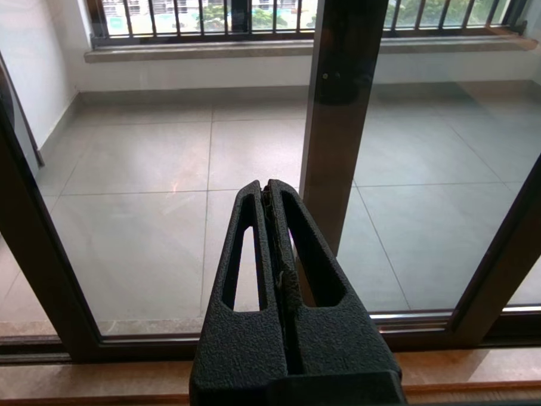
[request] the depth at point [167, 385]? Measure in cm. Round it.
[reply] Approximately 87 centimeters.
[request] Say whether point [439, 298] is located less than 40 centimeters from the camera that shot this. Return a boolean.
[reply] False
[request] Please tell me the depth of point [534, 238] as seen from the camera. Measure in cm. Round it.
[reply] Approximately 75 centimeters.
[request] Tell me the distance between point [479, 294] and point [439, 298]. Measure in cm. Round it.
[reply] Approximately 8 centimeters.
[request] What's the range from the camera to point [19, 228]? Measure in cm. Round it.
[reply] Approximately 64 centimeters.
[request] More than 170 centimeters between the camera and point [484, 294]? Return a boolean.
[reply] False
